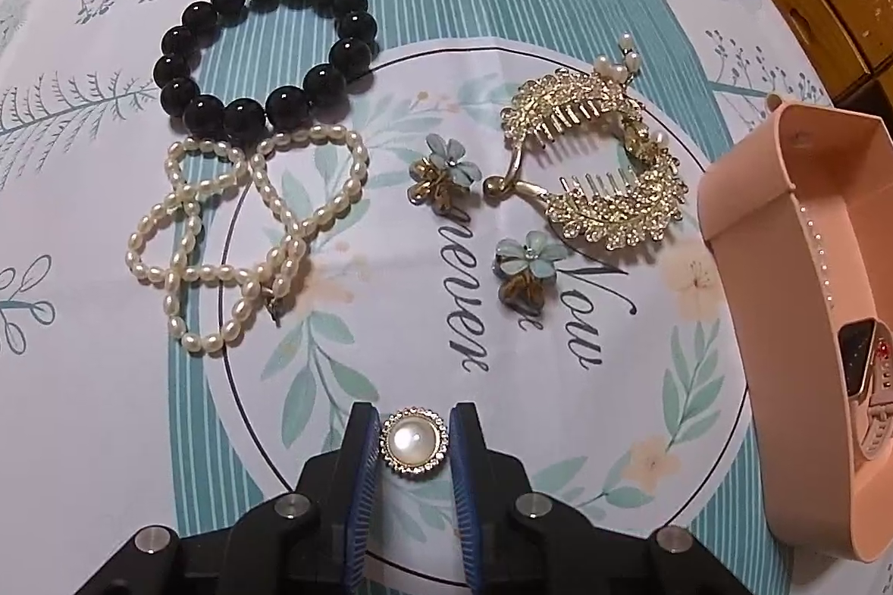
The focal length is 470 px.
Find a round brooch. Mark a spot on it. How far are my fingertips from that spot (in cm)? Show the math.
Where the fingertips would meet: at (416, 414), depth ~ 13.1 cm
Round brooch: at (412, 433), depth ~ 12.9 cm
Ahead = object depth - fingertip depth = 12.9 - 13.1 = -0.2 cm
Right of the fingertips ~ -0.1 cm
Down from the fingertips ~ 0.5 cm
Straight-line distance = sqrt(ahead**2 + right**2 + down**2) = sqrt((-0.2)**2 + (-0.1)**2 + 0.5**2) = 0.5 cm
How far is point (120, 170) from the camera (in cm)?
14.2
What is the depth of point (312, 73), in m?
0.145
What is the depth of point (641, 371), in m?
0.140
